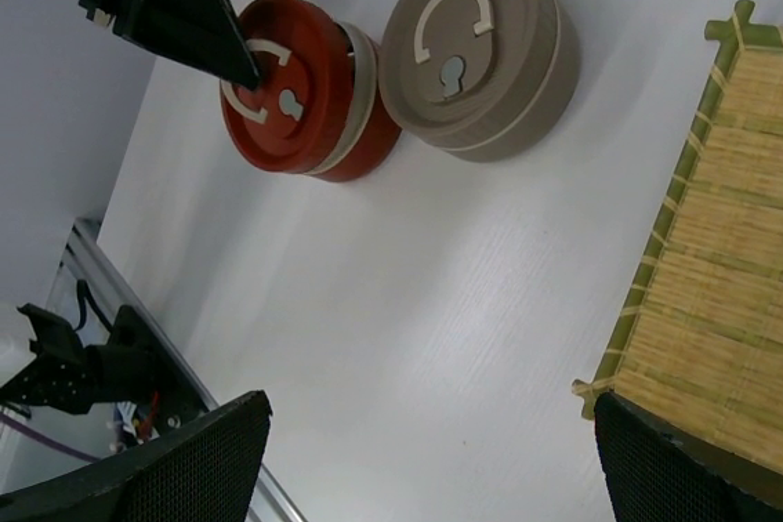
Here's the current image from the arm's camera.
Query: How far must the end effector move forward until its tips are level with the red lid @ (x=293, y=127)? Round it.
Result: 0.26 m
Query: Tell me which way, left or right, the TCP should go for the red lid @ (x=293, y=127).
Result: left
